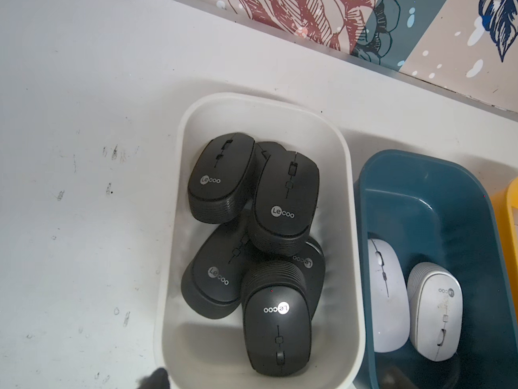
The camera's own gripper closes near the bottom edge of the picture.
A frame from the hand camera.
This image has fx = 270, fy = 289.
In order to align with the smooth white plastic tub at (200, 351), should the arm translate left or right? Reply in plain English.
Left.

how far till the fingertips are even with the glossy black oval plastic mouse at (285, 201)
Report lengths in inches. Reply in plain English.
6.3 in forward.

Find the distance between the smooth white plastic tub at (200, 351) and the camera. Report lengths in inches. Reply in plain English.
Looks like 9.5 in.

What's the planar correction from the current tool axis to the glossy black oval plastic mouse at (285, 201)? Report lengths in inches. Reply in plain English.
Move 0.4 in right and 0.0 in up to align with the glossy black oval plastic mouse at (285, 201).

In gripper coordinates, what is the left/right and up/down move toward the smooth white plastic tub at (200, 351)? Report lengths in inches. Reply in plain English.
In the gripper's frame, pointing the fingers straight at the smooth white plastic tub at (200, 351) calls for a shift of 2.6 in left and 4.5 in down.

